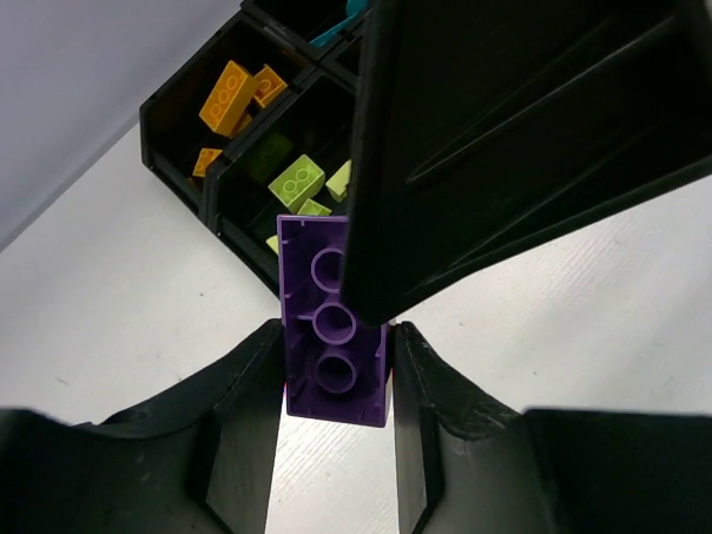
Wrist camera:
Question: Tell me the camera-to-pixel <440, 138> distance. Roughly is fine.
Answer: 0.08 m

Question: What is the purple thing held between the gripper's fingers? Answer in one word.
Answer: Brick

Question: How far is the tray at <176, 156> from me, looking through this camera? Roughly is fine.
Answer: 0.49 m

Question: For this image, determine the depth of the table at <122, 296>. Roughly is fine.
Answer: 0.47 m

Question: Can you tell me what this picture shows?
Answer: A black gripper holds a purple toy brick above a white surface, with black bins of orange and green bricks behind it and a large dark object partly blocking the view.

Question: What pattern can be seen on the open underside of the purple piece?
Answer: It has a row of three round, hollow tubes.

